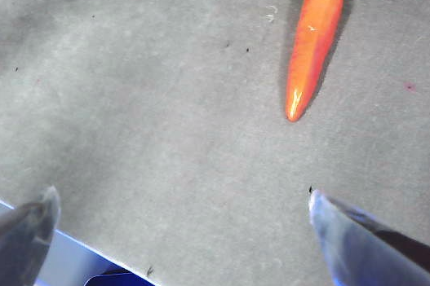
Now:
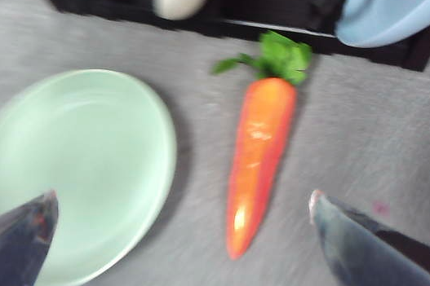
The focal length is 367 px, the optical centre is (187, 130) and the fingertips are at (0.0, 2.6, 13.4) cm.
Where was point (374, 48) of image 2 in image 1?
out of view
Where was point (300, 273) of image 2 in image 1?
[343, 132]
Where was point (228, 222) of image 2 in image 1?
[288, 95]
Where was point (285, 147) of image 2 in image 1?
[332, 45]
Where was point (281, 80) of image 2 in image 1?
out of view
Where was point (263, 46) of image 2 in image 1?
out of view
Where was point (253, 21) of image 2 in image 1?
out of view
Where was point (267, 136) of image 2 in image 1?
[320, 29]
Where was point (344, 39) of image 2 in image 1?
out of view
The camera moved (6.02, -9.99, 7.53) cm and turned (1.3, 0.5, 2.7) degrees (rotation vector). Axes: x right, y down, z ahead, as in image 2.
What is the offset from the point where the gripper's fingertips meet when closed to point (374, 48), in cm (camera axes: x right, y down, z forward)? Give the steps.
Match in image 1: out of view, so can't triangulate
Depth by eye ≈ 30.7 cm
Right of the camera ≈ 15.5 cm
Down from the camera ≈ -6.8 cm
Offset = (right, down, depth) - fingertips = (15.5, -6.8, 30.7) - (0.0, 2.6, 13.4) = (15.5, -9.4, 17.3) cm
Is that point where the fingertips would close? no
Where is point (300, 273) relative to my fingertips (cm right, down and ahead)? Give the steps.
Match in image 1: (343, 132)
Lens distortion: small
Without the rotation = (343, 132) rotated by (-1.3, -0.5, -2.7) degrees = (339, 133)
Shift in y = 133 - 273 = -140 px
Pixels from centre = 133 - 130 = 3 px
Depth = (focal length * move down - pixels from centre * move ahead) / shift = (367 * (-9.99) - 3 * 7.53) / (-140) = (-3666.33 - 22.59) / (-140) = -3688.92 / (-140) = 26.3 cm
Right of the camera = (x - centre x) * depth / focal length = (300 - 187) * 26.3 / 367 = 8.1 cm
Down from the camera = (y - centre y) * depth / focal length = (273 - 130) * 26.3 / 367 = 10.2 cm
Offset = (right, down, depth) - fingertips = (8.1, 10.2, 26.3) - (0.0, 2.6, 13.4) = (8.1, 7.6, 12.9) cm
Is that point where the fingertips would close? no
